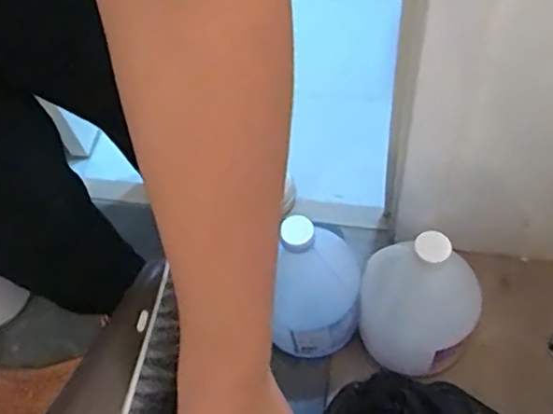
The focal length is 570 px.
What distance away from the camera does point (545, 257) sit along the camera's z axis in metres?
0.897

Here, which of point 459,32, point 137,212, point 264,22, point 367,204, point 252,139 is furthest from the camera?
point 137,212

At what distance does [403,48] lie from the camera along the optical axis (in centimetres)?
64.3

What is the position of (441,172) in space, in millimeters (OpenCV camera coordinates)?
(215, -46, 766)

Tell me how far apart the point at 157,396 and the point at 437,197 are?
1.842 feet

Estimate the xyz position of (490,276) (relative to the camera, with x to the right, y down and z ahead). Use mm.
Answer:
(334, 109, 917)

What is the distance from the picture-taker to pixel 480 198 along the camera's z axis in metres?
0.803

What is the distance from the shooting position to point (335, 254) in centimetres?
72.4

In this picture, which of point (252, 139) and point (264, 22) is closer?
point (264, 22)

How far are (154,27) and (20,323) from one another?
0.878m

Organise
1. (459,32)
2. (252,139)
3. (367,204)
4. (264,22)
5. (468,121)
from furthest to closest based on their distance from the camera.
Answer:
(367,204)
(468,121)
(459,32)
(252,139)
(264,22)

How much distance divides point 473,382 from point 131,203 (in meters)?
0.647

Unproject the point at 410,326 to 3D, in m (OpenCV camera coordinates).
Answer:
(0.167, 0.150, 0.730)

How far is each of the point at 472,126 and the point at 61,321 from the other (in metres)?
0.700

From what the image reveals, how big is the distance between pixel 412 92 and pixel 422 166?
126 millimetres

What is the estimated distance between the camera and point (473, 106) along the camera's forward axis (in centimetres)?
67.0

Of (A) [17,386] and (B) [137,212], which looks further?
(B) [137,212]

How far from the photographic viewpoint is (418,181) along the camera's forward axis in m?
0.786

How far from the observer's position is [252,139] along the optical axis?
0.242 metres

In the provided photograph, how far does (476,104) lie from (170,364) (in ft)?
1.576

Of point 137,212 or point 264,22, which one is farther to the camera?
point 137,212

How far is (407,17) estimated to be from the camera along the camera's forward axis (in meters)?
0.611

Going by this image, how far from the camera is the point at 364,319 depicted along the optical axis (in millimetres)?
795
